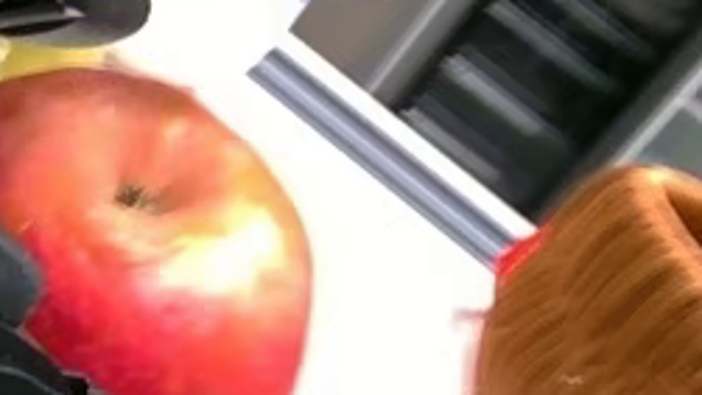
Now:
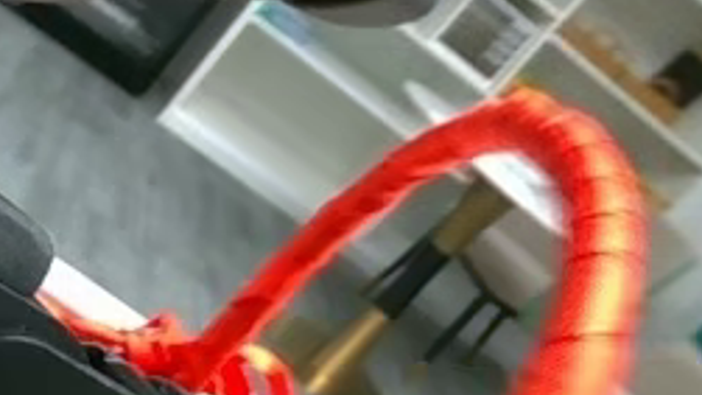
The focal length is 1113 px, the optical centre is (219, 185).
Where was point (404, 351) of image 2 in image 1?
out of view
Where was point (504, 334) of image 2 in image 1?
out of view
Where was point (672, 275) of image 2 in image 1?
out of view
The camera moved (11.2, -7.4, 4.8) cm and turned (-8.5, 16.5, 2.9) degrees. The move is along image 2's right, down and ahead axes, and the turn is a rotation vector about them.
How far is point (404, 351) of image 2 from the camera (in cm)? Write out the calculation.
Match in image 1: out of view, so can't triangulate
Estimated depth ≈ 347.5 cm
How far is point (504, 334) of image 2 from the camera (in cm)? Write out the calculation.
Match in image 1: out of view, so can't triangulate
Estimated depth ≈ 381.9 cm
